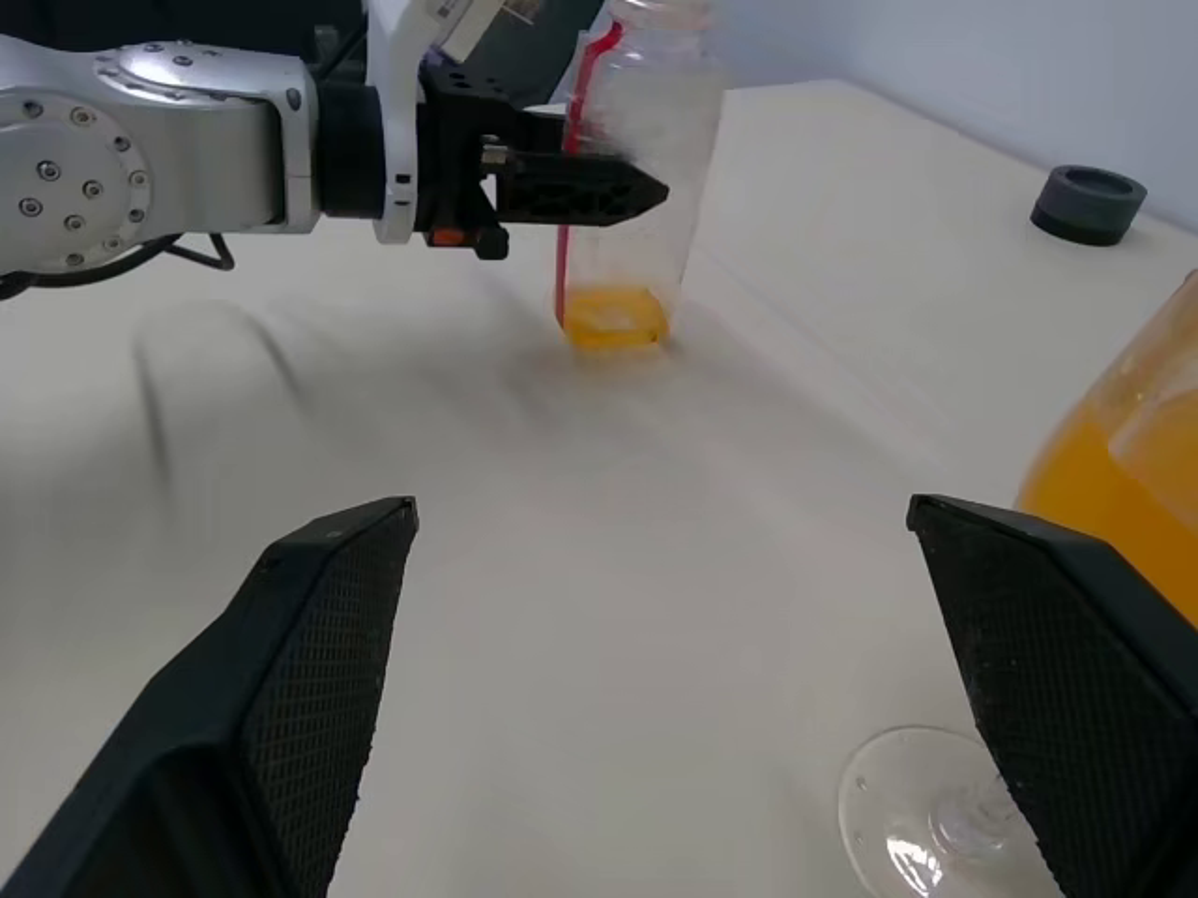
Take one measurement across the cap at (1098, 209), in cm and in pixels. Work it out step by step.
True size: about 6.3 cm
Opposite edges: (1046, 185), (1130, 224)
Size in pixels = sqrt((1130 - 1046)^2 + (224 - 185)^2) = 93 px
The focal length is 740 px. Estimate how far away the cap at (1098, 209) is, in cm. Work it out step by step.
Distance = focal length * true size / size in pixels = 740 * 6.3 / 93 = 50.1 cm
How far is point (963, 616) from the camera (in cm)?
9.0
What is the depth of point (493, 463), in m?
0.31
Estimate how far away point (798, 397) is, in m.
0.36
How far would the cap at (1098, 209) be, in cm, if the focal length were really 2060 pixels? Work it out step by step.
Distance = focal length * true size / size in pixels = 2060 * 6.3 / 93 = 139.5 cm
